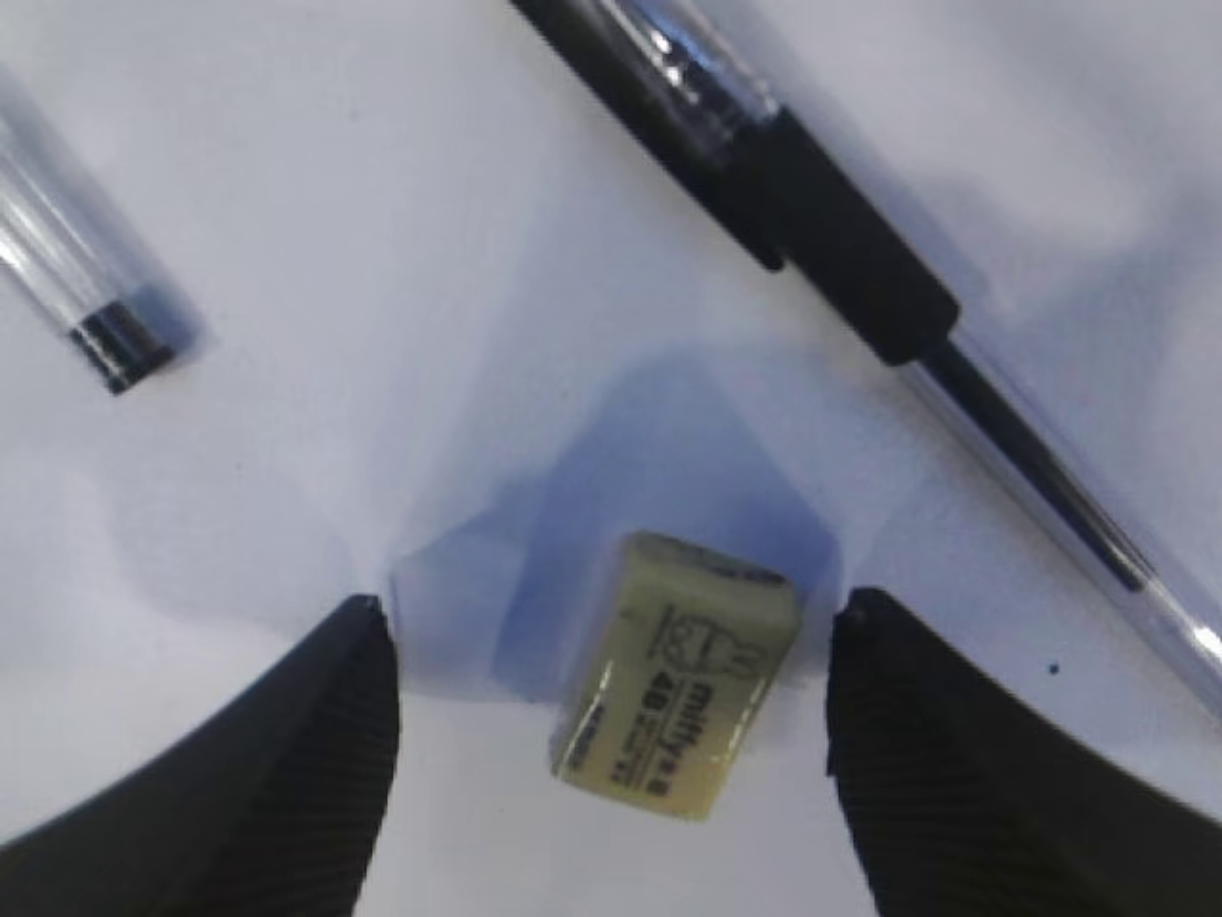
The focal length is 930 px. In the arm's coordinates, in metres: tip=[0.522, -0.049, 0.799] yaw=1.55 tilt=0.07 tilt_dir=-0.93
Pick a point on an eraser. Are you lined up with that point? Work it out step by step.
Eraser: at (676, 677)
Spot straight below the gripper: (606, 618)
Error right in the picture ≈ 0.009 m
Error up in the picture ≈ -0.002 m
Picture right, in the arm's axes = (cos(yaw), sin(yaw)) = (cos(1.55), sin(1.55)) = (0.021, 1.000)
Picture up, in the arm's axes = (-sin(yaw), cos(yaw)) = (-1.000, 0.021)
Move = error right * picture right + error up * picture up = 0.009 * (0.021, 1.000) + (-0.002) * (-1.000, 0.021) = (0.002, 0.009) m
New position = tip + move = (0.522, -0.049) + (0.002, 0.009) = (0.524, -0.040) m
Length of the move = sqrt(0.002^2 + 0.009^2) = 0.009 m
Lined up (within 0.02 m)? 0.009 < 0.02, so yes
